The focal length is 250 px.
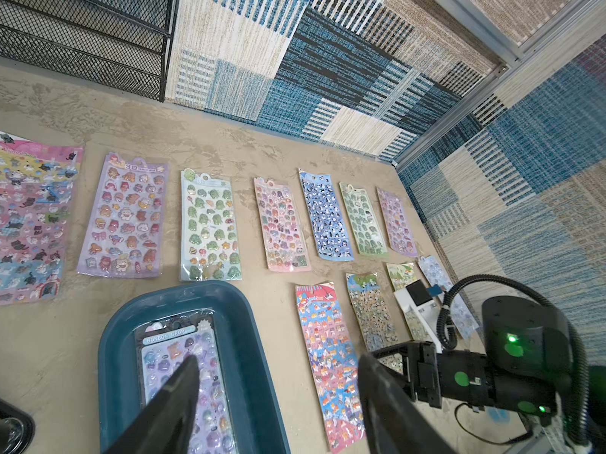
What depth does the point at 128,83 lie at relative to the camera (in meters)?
0.449

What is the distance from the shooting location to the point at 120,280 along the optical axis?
1.038ft

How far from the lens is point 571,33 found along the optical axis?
0.620 meters

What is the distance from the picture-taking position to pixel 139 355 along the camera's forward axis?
29.1 centimetres

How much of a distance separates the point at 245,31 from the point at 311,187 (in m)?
0.323

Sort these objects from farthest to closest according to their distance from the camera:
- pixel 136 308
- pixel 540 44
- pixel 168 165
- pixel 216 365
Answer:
pixel 540 44, pixel 168 165, pixel 216 365, pixel 136 308

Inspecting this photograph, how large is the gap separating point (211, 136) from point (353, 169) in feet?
1.365

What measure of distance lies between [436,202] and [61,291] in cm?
91.7

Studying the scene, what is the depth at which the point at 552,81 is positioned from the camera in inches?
25.29

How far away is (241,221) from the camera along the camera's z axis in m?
0.461

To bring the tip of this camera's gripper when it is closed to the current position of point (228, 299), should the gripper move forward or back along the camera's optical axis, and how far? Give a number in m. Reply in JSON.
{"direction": "forward", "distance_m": 0.244}

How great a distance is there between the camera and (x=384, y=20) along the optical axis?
0.531m

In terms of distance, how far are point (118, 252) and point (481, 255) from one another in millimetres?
846

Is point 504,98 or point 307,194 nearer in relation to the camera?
point 307,194

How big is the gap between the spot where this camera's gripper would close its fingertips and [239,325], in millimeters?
271

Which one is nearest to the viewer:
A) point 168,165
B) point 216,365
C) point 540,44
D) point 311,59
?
point 216,365

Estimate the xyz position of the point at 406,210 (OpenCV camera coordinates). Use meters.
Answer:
(0.309, -0.048, 0.800)

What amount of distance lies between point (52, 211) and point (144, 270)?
13.5 cm

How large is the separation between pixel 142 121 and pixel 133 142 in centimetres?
5.7

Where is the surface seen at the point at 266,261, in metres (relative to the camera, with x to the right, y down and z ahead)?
(-0.068, 0.057, 0.450)

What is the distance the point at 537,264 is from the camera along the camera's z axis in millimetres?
653

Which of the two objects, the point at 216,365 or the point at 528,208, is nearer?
the point at 216,365

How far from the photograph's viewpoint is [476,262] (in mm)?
752

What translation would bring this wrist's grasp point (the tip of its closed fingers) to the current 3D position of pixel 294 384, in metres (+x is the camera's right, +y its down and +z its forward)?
(-0.006, 0.168, 0.281)

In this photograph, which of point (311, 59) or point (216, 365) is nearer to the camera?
point (216, 365)

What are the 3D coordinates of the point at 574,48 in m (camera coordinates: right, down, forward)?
(0.602, -0.374, 0.616)

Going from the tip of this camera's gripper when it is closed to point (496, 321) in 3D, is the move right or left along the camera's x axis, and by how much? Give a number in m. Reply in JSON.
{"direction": "right", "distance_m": 0.220}
